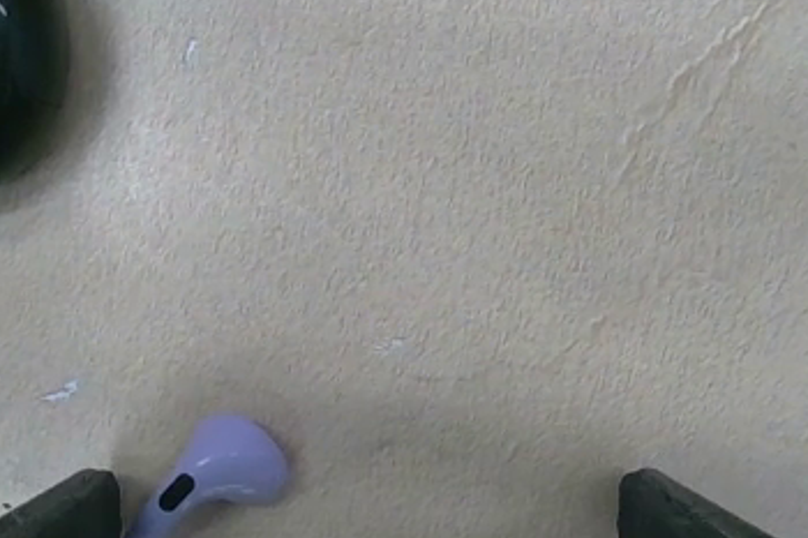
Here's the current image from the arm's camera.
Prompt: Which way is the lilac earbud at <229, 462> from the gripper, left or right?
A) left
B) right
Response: A

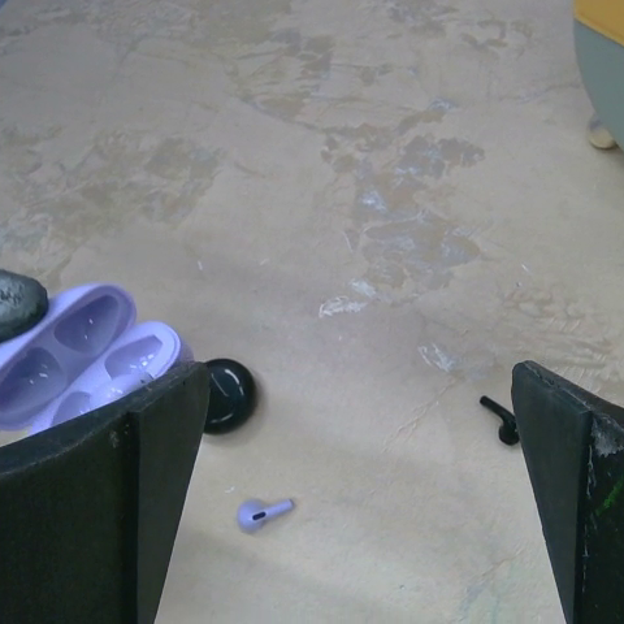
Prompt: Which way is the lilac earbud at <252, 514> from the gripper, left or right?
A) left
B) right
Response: A

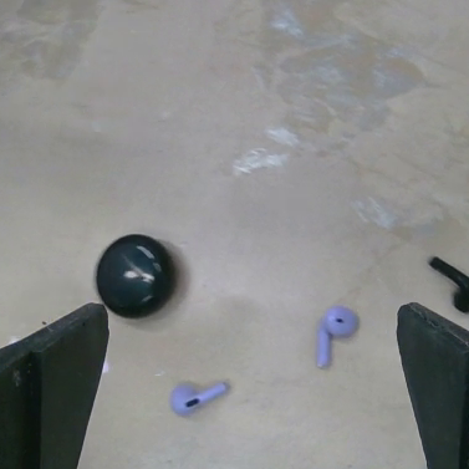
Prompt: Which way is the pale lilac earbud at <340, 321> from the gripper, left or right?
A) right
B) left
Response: A

